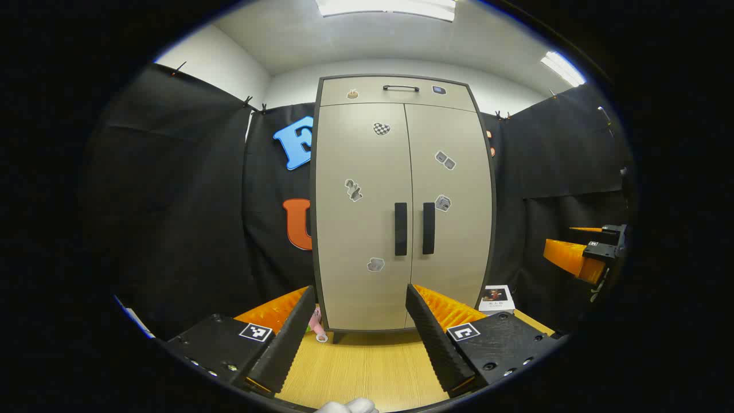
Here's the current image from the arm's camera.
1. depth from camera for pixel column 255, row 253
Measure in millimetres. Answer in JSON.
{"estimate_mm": 883}
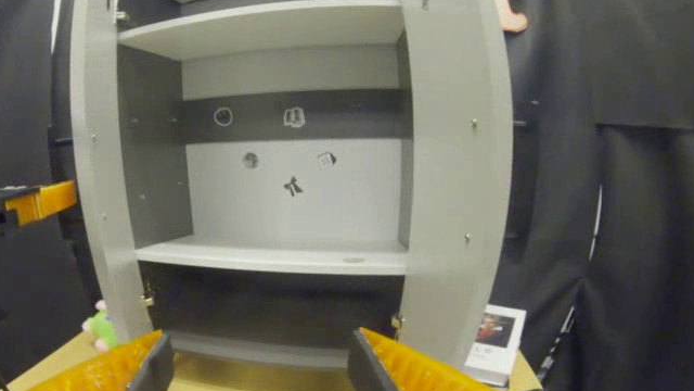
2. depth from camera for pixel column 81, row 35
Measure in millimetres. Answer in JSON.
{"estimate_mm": 318}
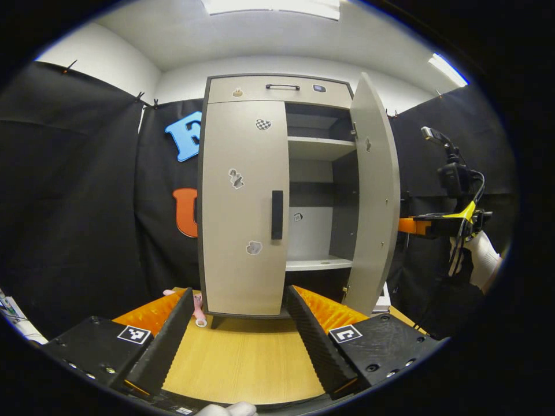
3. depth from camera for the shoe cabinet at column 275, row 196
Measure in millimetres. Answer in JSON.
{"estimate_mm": 487}
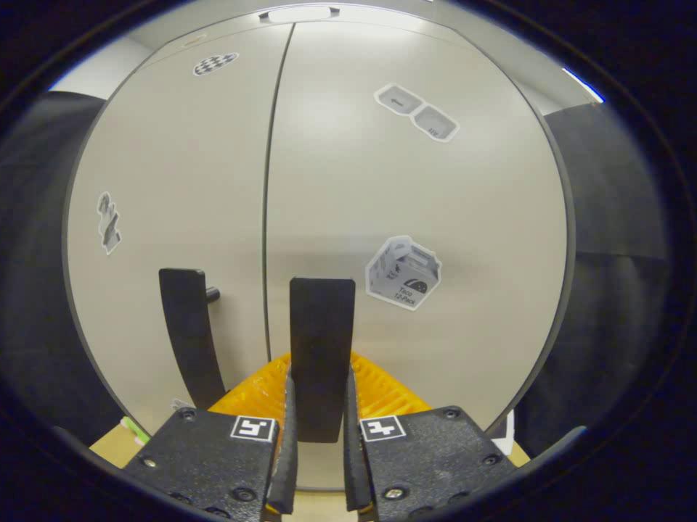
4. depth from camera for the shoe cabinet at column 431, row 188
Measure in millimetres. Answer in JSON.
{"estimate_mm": 136}
